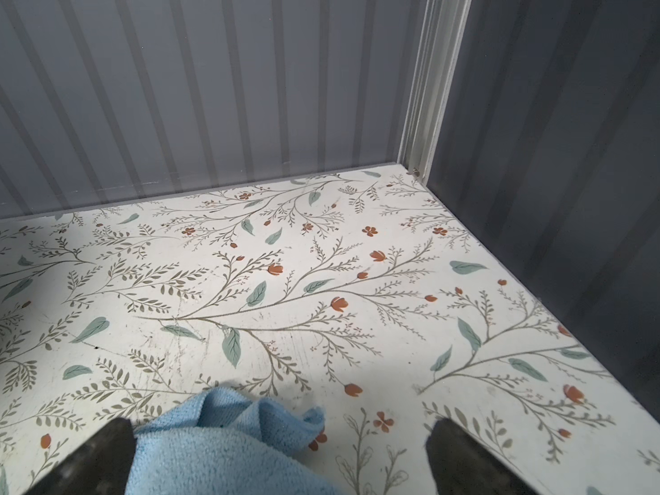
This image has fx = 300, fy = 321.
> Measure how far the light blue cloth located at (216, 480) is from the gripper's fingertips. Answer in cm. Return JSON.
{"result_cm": 6.0}
